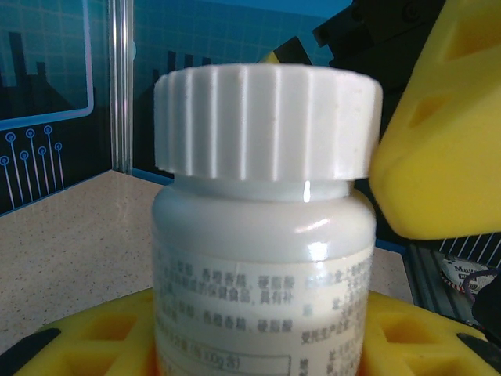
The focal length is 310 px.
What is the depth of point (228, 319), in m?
0.05
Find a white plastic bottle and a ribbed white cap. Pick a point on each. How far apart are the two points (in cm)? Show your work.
White plastic bottle: pixel (263, 227), depth: about 5.0 cm
Ribbed white cap: pixel (236, 121), depth: about 5.0 cm
Gap across the image: about 1.8 cm
Depth gap = 5.0 - 5.0 = 0.0 cm
Straight-line distance = sqrt(gap across the image^2 + depth gap^2) = sqrt(1.8^2 + 0.0^2) = 1.8 cm
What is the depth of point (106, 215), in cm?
58.0
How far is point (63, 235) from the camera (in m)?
0.51
